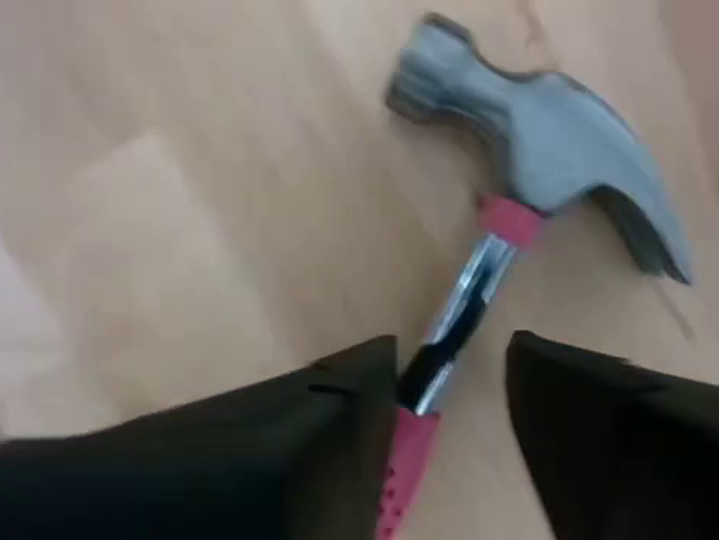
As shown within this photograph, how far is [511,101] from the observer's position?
9.2 cm

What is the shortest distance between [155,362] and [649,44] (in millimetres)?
137

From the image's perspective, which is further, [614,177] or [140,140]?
[140,140]

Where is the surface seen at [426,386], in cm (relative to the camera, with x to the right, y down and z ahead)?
(1.5, 2.6, 10.8)

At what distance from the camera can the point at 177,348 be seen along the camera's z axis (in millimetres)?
120

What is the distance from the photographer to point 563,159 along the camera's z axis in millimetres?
93

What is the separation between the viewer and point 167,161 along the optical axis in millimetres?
114

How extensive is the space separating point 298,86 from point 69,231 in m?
0.063

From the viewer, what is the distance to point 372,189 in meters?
0.113

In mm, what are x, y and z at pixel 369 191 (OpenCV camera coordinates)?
(2, -18, 113)

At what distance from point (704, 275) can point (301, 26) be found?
0.364 feet

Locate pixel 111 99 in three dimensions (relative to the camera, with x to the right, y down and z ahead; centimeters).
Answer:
(-5.5, -3.8, 11.3)

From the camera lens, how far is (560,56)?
0.106m

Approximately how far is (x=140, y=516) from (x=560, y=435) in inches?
2.42

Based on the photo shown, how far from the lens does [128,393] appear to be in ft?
0.401

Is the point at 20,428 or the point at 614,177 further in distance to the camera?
the point at 20,428

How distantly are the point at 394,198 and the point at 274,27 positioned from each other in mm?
46

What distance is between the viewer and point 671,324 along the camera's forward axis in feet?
0.368

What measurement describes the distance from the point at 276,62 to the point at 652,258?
0.097 metres

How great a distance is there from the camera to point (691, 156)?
10.7 cm

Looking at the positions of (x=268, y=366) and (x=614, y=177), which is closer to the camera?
(x=614, y=177)
